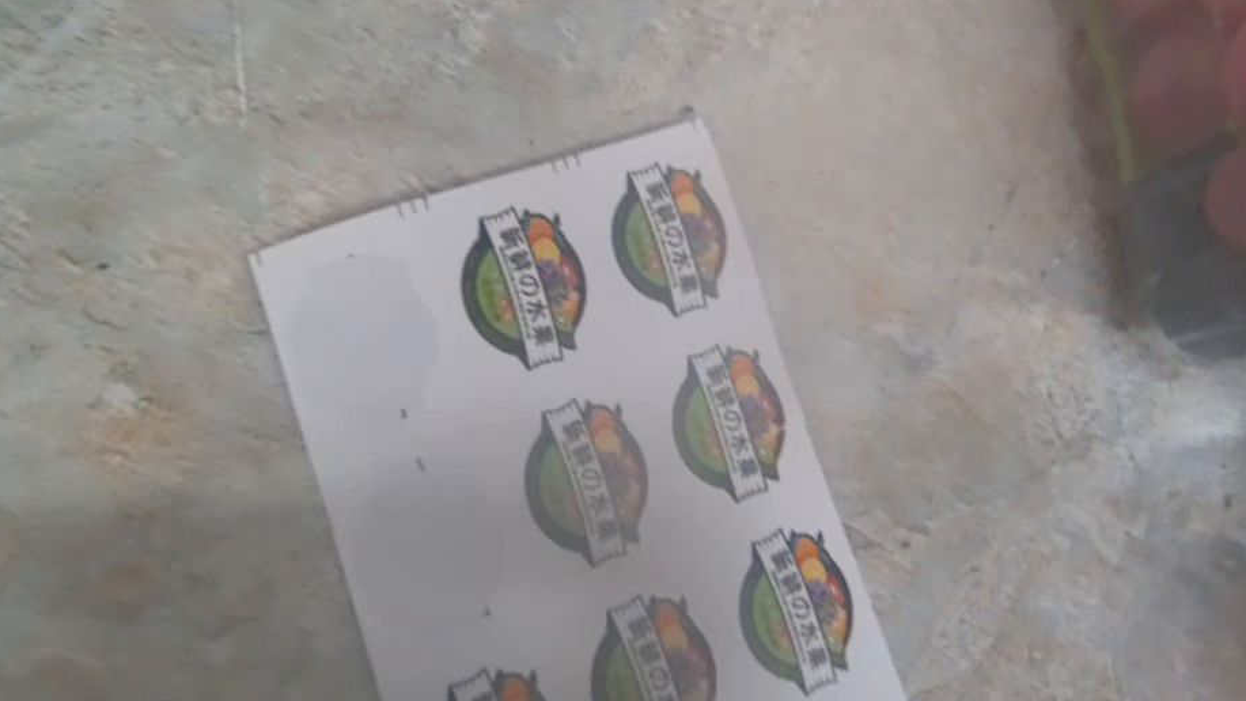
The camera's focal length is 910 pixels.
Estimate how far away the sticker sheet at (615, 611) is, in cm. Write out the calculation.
True size ~ 7.2 cm
Opposite edges: (379, 688), (846, 538)
Size in the image = sqrt((846 - 379)**2 + (688 - 538)**2) = 490 px
Depth = focal length * true size / size in the image = 910 * 7.2 / 490 = 13.4 cm
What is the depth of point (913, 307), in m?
0.15
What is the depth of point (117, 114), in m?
0.13
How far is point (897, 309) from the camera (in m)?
0.15
